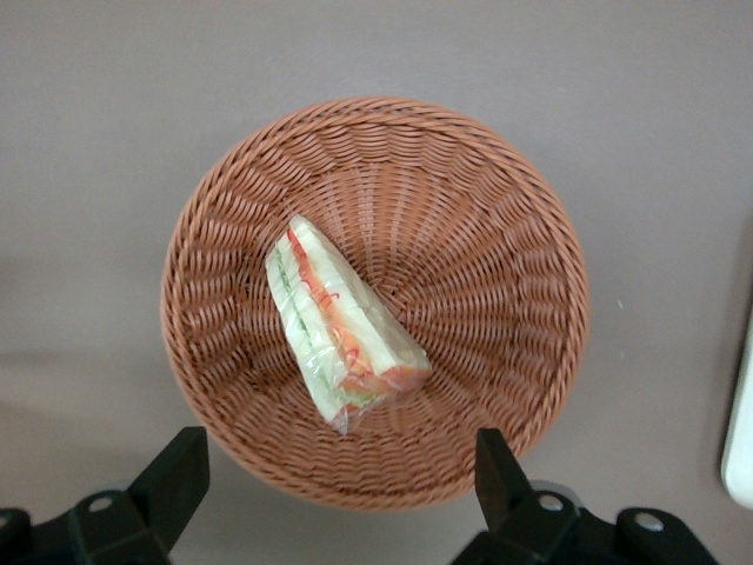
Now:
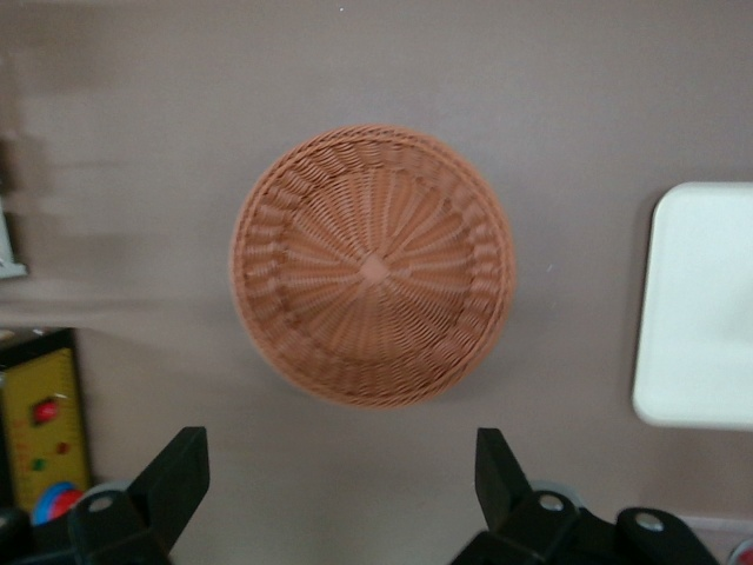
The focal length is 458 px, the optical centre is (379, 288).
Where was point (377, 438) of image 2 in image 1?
[379, 528]
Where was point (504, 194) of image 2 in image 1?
[562, 202]
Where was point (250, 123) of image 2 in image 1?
[188, 92]
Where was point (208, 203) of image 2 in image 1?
[130, 212]
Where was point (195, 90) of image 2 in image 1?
[100, 38]
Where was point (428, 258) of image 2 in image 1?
[455, 293]
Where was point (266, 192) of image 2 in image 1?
[214, 201]
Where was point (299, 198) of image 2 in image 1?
[266, 207]
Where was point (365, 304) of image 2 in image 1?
hidden
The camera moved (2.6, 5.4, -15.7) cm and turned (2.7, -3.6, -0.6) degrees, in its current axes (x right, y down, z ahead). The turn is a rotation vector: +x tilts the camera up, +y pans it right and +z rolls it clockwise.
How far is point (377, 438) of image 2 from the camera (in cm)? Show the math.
In image 1: (379, 528)
Lens distortion: small
Without the rotation = (379, 528) rotated by (-2.7, 3.6, 0.6) degrees = (405, 557)
Disparity in y = 557 - 438 = 119 px
Pixels from centre = 557 - 288 = 269 px
Depth = (focal length * move down - pixels from centre * move ahead) / disparity = (458 * 5.4 - 269 * (-15.7)) / 119 = (2473.2 - (-4223.3)) / 119 = 6696.5 / 119 = 56.3 cm
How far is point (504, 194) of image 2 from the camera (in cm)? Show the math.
In image 1: (562, 202)
Lens distortion: small
Without the rotation = (562, 202) rotated by (-2.7, 3.6, 0.6) degrees = (596, 224)
Disparity in x = 596 - 504 = 92 px
Pixels from centre = 596 - 379 = 217 px
Depth = (focal length * move right - pixels from centre * move ahead) / disparity = (458 * 2.6 - 217 * (-15.7)) / 92 = (1190.8 - (-3406.9)) / 92 = 4597.7 / 92 = 50.0 cm
